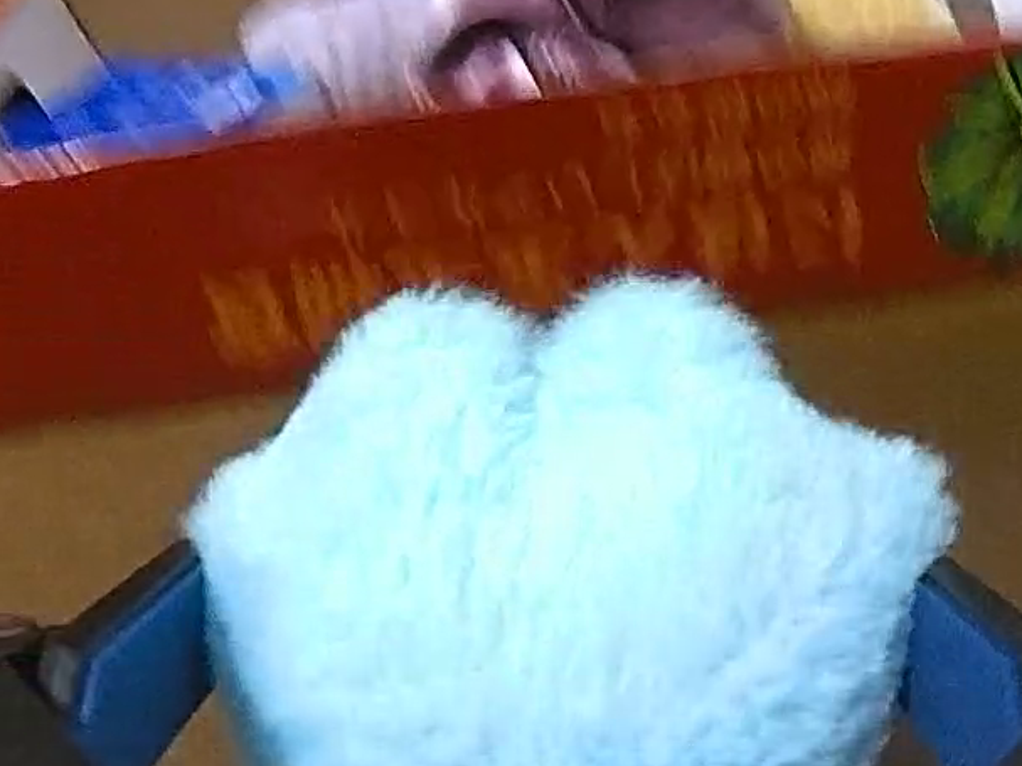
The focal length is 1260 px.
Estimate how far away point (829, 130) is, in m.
0.281
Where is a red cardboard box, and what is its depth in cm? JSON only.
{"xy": [15, 288], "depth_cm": 26.7}
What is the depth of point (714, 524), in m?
0.126
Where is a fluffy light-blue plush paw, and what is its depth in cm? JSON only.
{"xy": [558, 615], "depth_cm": 12.1}
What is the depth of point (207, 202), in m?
0.265
